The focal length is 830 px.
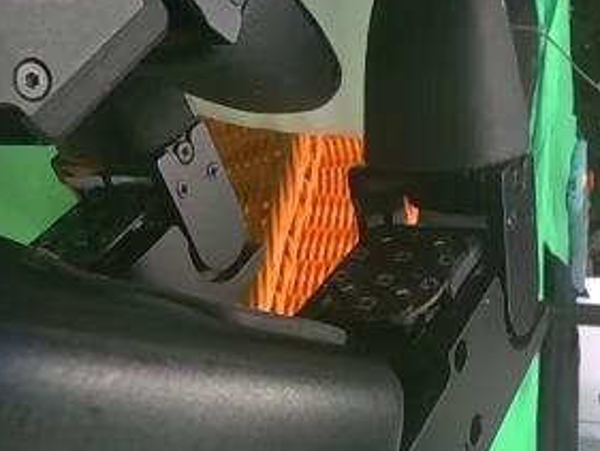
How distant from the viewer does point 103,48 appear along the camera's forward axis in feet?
0.33

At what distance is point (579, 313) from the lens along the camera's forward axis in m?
0.93

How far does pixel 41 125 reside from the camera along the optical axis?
0.09m

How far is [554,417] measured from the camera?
4.153 feet
